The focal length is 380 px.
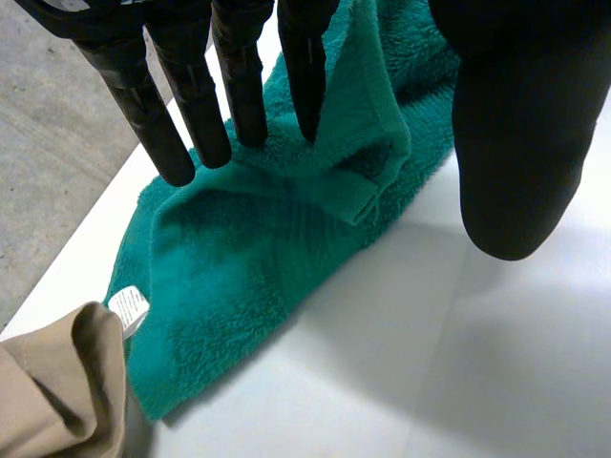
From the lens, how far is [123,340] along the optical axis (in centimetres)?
19.0

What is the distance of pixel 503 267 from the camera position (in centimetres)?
12.9

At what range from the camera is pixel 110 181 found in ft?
1.816

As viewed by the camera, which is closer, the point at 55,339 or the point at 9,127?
the point at 55,339

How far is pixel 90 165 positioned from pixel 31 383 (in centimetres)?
44.4

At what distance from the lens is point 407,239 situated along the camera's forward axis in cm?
15.2

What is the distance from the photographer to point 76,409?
169mm

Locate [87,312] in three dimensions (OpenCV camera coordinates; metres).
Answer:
(-0.105, 0.039, 0.179)

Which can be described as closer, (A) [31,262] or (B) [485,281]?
(B) [485,281]

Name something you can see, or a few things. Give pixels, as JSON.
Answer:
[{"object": "white label", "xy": [129, 307]}, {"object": "towel", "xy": [230, 259]}]

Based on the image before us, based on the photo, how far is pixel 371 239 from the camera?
0.157 metres

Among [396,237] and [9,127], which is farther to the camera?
[9,127]

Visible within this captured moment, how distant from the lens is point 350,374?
133mm

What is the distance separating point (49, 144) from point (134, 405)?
0.459 meters

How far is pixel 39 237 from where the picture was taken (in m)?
0.491

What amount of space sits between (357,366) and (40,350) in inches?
5.79

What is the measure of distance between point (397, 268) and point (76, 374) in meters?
0.153

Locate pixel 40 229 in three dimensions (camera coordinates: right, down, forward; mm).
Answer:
(-351, -4, 491)
